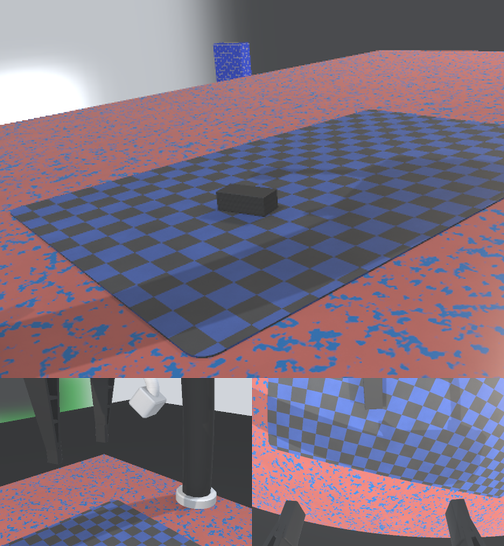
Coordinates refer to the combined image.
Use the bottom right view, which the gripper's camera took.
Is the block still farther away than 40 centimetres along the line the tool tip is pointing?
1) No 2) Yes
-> 1)
